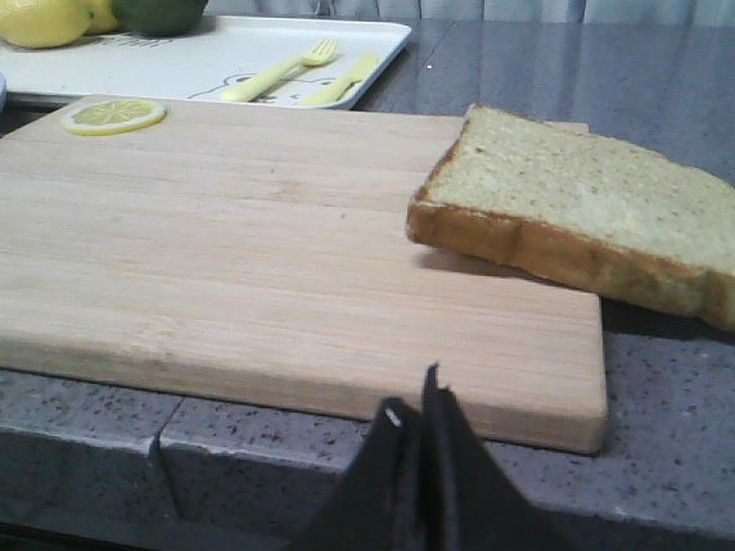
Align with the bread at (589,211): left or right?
right

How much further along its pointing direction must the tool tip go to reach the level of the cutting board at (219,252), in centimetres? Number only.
14.4

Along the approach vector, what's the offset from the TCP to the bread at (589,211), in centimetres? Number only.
13.8

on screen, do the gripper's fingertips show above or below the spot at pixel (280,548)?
Above

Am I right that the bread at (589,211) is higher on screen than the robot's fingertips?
Yes

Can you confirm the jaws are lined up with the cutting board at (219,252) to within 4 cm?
No

